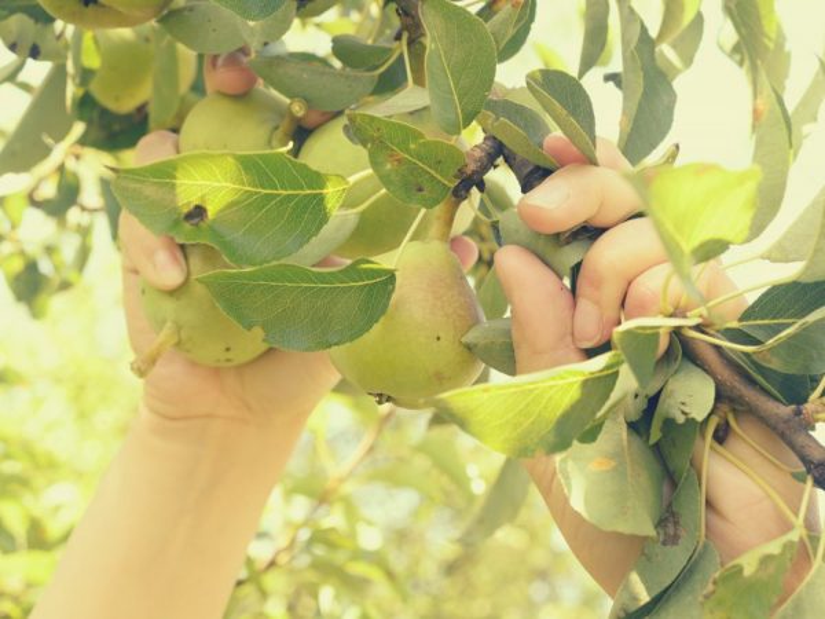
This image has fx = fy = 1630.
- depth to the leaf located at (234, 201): 627 millimeters.
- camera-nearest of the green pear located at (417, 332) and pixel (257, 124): The green pear located at (417, 332).
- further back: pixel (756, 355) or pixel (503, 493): Pixel (503, 493).
